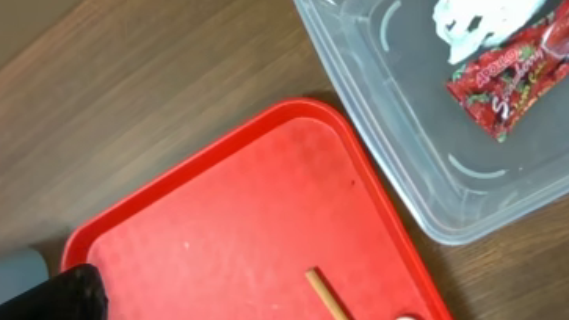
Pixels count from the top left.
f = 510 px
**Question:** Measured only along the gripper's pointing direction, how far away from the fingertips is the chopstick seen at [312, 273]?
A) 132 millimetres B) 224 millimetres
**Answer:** B

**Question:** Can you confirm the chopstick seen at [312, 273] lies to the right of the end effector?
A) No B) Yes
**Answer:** A

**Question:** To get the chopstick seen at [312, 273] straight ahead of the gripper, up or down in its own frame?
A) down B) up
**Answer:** A

